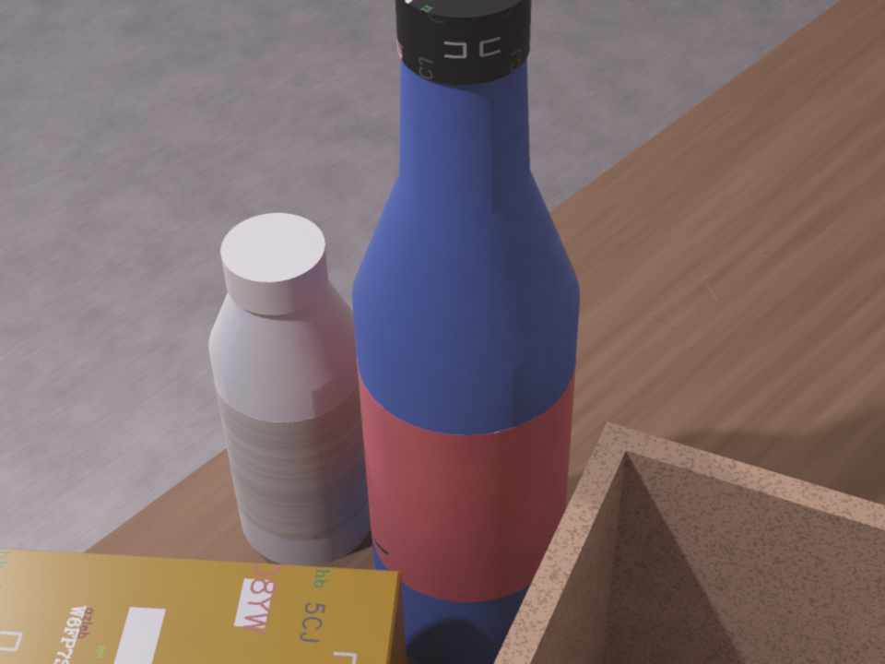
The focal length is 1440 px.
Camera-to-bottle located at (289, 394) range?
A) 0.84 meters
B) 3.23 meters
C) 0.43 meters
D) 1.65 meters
C
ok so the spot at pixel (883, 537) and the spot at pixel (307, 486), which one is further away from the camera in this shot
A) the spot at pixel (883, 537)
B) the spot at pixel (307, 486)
B
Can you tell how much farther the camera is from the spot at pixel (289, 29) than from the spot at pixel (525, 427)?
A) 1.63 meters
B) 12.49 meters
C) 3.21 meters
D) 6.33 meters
A
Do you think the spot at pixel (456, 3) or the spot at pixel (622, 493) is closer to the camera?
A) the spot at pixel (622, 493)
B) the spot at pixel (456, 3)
B
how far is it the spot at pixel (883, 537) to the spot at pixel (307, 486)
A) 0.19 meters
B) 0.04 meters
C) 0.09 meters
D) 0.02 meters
A
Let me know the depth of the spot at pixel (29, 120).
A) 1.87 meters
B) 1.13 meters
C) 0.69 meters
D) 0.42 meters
A
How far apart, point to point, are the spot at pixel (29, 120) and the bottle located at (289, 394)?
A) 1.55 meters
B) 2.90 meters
A
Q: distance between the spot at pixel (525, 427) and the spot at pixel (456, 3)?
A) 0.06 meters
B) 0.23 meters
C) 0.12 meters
C
